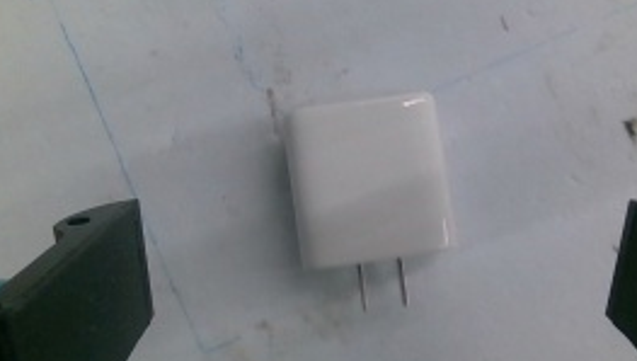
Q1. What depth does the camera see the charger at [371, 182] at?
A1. 162mm

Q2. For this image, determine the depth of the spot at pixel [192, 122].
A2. 187mm

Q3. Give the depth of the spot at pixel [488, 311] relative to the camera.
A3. 177mm

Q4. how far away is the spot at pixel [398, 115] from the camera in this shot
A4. 163mm

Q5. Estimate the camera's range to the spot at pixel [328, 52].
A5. 189mm

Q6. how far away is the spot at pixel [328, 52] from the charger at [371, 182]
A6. 55mm

